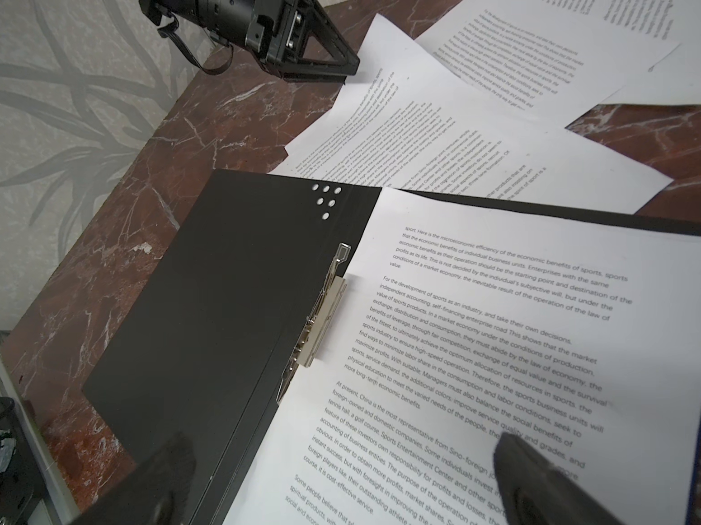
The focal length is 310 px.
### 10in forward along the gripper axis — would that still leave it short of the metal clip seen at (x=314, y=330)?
No.

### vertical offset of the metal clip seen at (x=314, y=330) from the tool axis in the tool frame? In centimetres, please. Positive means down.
5

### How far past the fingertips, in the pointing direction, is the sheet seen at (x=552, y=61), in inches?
10

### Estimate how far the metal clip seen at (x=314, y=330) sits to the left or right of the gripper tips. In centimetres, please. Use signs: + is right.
-2

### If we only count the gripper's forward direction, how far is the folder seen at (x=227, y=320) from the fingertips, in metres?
0.19

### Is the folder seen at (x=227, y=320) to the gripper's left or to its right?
left

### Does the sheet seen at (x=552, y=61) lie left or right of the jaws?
right

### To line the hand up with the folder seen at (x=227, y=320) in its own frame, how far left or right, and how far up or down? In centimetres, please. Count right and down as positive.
(-11, 9)

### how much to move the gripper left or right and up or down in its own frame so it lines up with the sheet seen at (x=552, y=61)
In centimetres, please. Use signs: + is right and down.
(19, -12)

